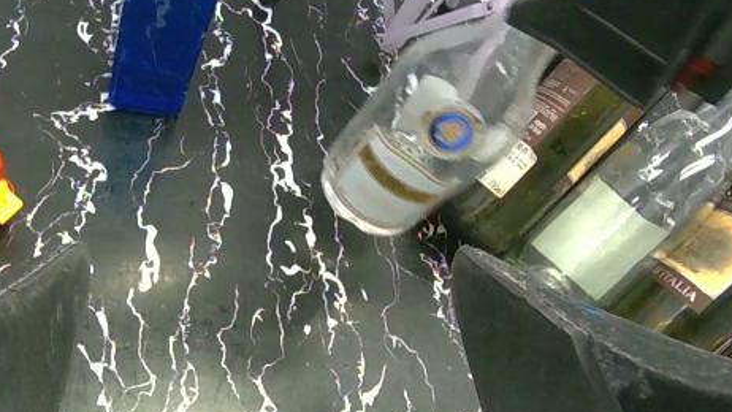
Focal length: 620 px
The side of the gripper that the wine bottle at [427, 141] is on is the right.
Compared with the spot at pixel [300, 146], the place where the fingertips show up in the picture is lower.
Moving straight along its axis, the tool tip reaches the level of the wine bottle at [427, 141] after 17.1 cm.
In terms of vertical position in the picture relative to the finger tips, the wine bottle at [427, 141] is further up.
